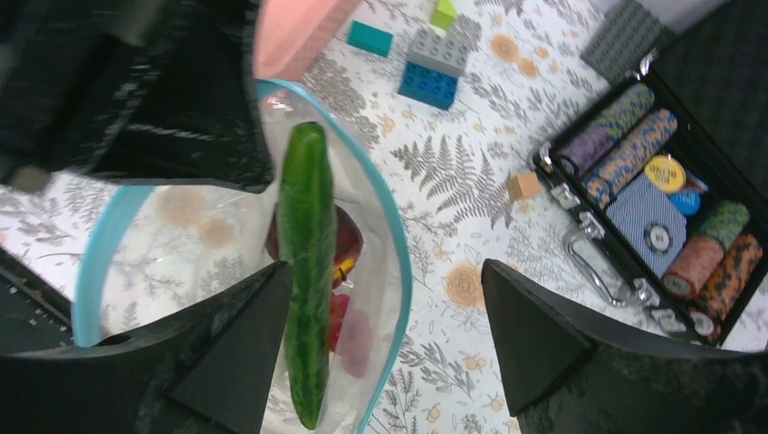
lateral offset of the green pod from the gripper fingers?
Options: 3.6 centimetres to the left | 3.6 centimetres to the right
3.6 centimetres to the left
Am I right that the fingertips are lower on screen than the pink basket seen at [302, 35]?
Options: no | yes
yes
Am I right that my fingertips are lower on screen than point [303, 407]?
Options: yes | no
no
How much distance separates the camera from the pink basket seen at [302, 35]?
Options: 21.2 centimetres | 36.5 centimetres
36.5 centimetres
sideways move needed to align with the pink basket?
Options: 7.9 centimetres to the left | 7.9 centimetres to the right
7.9 centimetres to the left
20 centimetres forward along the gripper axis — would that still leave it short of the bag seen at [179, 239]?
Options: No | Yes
No
